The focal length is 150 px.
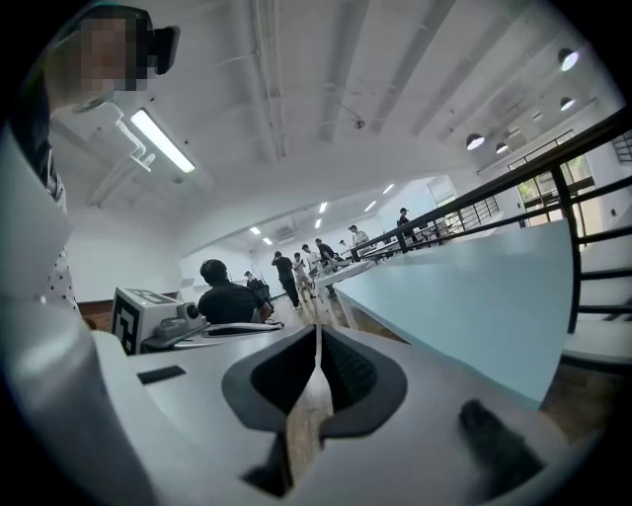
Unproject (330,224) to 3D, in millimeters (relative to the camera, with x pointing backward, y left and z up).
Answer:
(-5410, -345, 945)

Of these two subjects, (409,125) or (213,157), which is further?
(409,125)

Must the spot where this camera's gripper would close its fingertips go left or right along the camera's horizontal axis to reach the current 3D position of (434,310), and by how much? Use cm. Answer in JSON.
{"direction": "right", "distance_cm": 27.9}

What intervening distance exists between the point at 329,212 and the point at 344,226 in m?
0.755

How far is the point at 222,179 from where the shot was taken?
2774mm

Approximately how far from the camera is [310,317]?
114.69 inches

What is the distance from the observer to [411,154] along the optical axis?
3.539 metres

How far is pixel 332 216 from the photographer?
541.1 centimetres

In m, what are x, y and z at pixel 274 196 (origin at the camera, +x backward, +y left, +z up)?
(-2.939, 0.984, 1.140)

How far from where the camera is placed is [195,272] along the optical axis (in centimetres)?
286.3

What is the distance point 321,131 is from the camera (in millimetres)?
2826

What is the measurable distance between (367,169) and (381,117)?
1.424m

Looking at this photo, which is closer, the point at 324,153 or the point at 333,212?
the point at 324,153

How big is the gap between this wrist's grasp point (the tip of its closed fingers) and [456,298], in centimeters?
39.4

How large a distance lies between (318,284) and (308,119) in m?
3.105

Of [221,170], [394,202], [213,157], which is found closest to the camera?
[213,157]

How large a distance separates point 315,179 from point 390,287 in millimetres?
3075

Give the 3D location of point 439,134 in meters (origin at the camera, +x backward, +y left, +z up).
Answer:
(-3.286, -3.852, 3.747)

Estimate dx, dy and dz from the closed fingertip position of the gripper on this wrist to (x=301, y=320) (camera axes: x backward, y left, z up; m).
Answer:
(-2.772, 0.390, -1.393)

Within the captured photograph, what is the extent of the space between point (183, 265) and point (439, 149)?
26.899 feet

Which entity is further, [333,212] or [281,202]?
[333,212]

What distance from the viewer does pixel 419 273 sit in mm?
613

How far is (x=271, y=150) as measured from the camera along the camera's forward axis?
2591 millimetres

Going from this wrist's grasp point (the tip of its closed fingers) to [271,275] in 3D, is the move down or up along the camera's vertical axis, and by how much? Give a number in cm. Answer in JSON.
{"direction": "down", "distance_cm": 87.1}

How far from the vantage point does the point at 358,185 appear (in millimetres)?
3253

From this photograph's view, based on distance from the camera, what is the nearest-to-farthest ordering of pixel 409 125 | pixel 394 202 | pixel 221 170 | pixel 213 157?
pixel 213 157 → pixel 221 170 → pixel 409 125 → pixel 394 202

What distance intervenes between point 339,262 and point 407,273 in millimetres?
1826
